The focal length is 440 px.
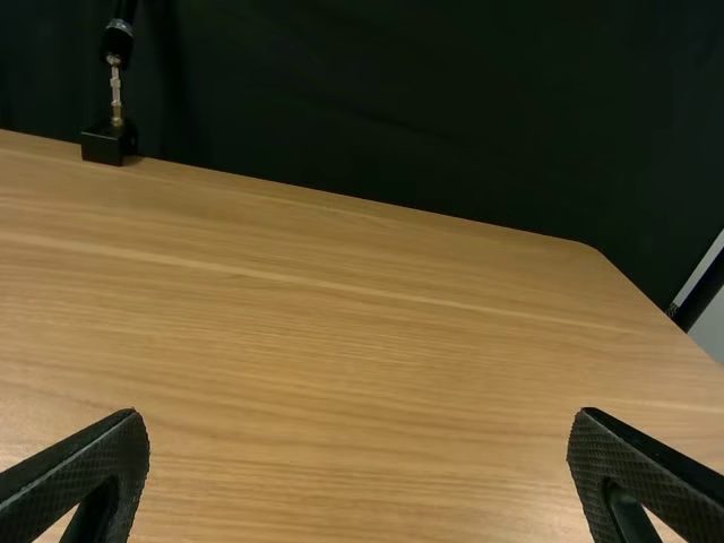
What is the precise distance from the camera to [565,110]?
2.106 feet

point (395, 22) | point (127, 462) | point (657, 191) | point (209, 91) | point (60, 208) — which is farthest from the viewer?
point (657, 191)

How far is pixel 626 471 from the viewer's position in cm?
7.4

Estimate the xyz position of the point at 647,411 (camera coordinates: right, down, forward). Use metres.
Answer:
(0.250, 0.117, 0.370)

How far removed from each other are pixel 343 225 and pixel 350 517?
358mm

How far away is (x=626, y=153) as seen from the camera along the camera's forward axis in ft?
2.204

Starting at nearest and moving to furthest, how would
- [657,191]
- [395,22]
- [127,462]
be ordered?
[127,462] → [395,22] → [657,191]

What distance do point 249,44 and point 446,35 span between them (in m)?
0.271

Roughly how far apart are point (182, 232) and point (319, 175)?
0.990ft

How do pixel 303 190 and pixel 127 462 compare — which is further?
pixel 303 190

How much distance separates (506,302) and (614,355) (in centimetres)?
11.5

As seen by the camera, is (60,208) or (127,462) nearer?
(127,462)

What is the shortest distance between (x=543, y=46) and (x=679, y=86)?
212 millimetres

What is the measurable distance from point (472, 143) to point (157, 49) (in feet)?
1.549

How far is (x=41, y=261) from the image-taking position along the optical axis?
1.166ft

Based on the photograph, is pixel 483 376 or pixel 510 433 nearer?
pixel 510 433

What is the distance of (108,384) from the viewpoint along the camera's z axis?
0.273 metres

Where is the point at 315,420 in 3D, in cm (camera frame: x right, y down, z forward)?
(-2.6, 9.5, 28.5)

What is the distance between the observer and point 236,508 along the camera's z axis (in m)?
0.227

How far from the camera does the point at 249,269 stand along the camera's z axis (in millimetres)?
413

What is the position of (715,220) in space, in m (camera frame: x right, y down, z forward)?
(0.603, -0.090, 0.725)

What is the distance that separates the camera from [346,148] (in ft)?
2.212

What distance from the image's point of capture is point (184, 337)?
321mm
